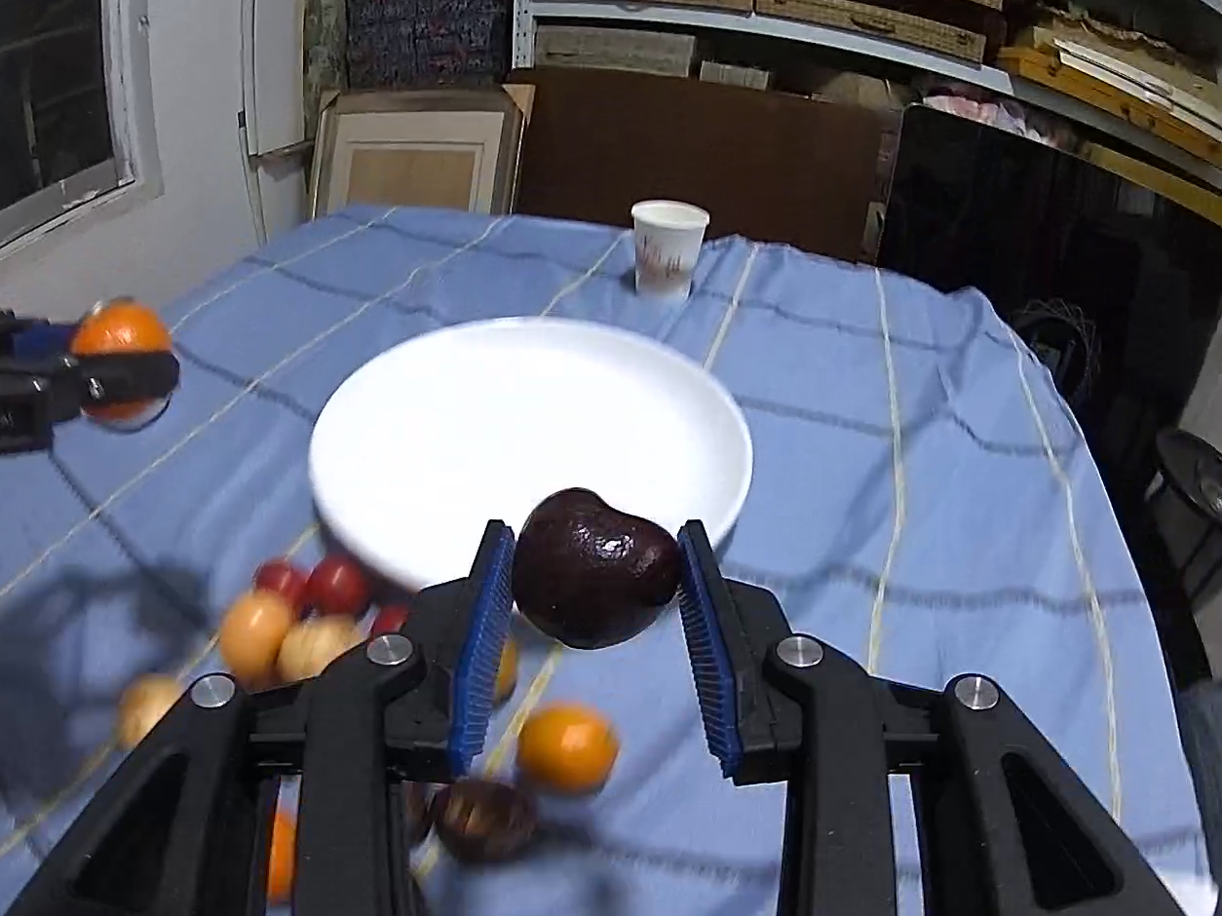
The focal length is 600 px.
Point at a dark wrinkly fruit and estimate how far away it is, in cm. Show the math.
Location: (595, 573)
Edge pixels: (518, 537), (661, 610)
Size in pixels = sqrt((661 - 518)**2 + (610 - 537)**2) = 161 px
Physical size ~ 3.1 cm
Distance from the camera = focal length * physical size / size in pixels = 600 * 3.1 / 161 = 11.6 cm
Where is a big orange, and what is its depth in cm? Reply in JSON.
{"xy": [114, 326], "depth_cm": 16.7}
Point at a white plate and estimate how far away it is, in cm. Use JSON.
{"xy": [466, 423], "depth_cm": 39.2}
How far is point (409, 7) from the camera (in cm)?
138.8
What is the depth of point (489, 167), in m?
1.384
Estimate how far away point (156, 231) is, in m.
1.153
